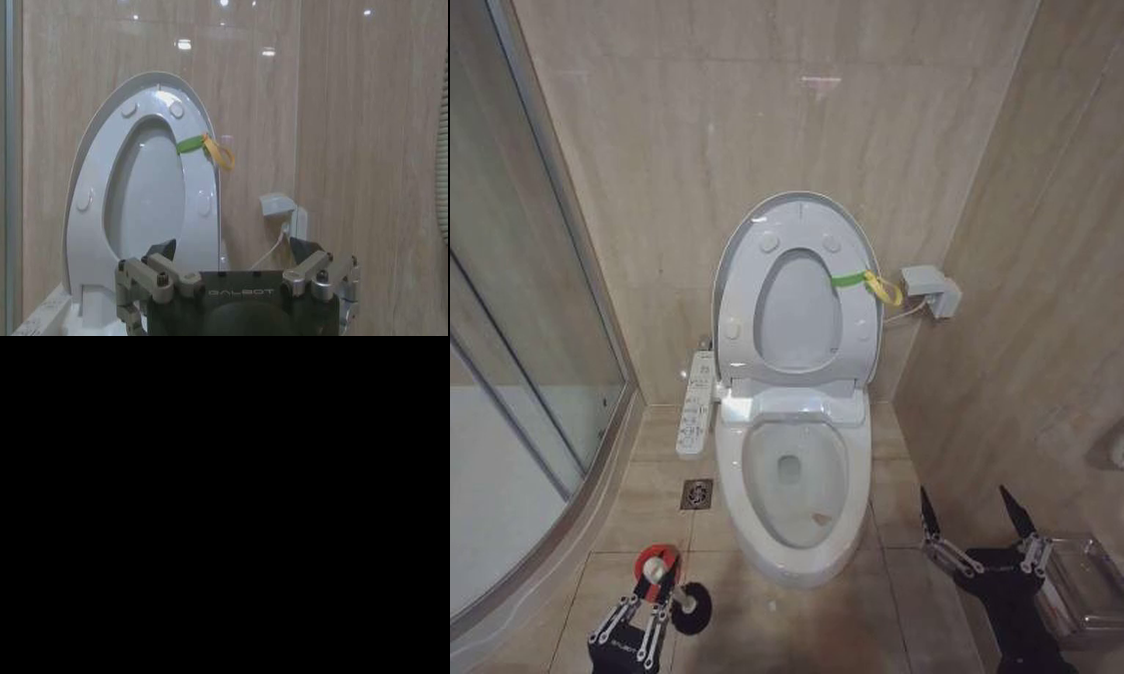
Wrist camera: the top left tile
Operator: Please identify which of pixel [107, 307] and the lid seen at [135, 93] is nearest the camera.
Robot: pixel [107, 307]
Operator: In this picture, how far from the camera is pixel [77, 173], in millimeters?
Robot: 604 millimeters
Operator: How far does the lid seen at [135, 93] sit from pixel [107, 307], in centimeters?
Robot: 42.8 centimeters
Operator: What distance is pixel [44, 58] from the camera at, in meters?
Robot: 0.894 meters
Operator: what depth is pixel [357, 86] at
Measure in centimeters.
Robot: 52.3 centimeters
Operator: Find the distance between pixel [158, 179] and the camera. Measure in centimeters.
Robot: 65.3 centimeters
